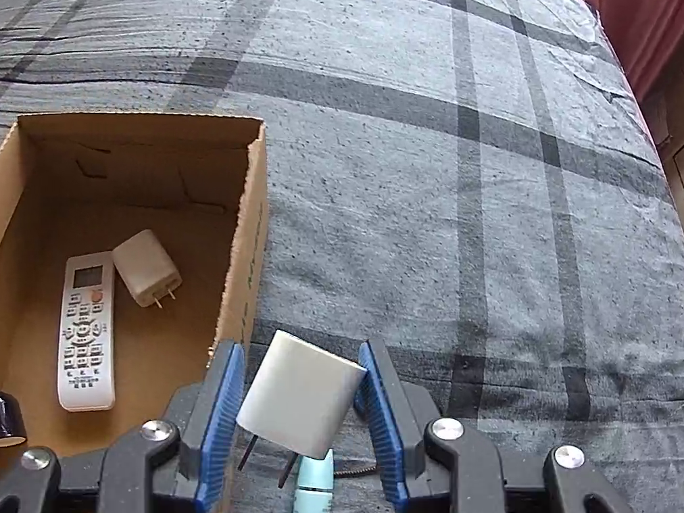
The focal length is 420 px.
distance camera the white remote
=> 28.4 cm
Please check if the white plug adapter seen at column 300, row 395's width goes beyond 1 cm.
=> yep
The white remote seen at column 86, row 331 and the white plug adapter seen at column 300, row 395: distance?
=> 24.3 cm
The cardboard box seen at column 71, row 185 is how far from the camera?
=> 34.6 cm
